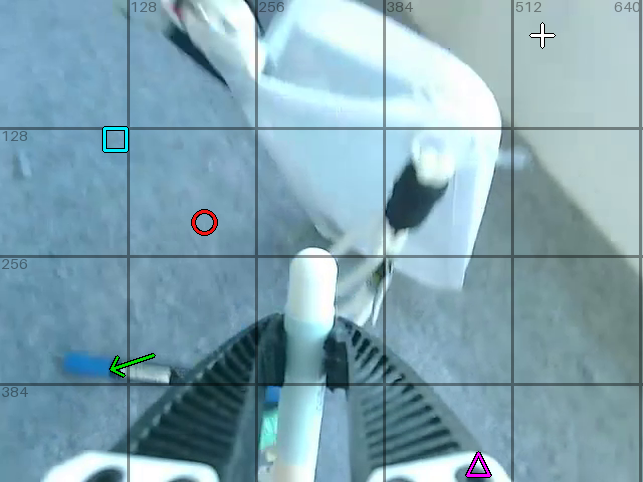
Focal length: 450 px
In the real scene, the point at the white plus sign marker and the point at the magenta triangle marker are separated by 47.4 cm, point to point.
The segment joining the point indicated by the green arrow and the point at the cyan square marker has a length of 18.2 cm.
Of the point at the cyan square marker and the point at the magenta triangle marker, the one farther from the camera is the point at the cyan square marker.
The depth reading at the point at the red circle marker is 33.7 cm.
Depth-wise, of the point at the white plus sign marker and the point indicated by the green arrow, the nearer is the point indicated by the green arrow.
